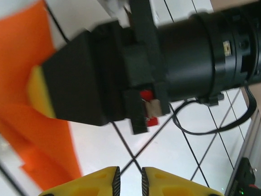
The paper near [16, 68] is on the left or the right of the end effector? Left, judging by the image.
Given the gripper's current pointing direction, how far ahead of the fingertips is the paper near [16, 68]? Roughly 2.7in ahead of the tips.
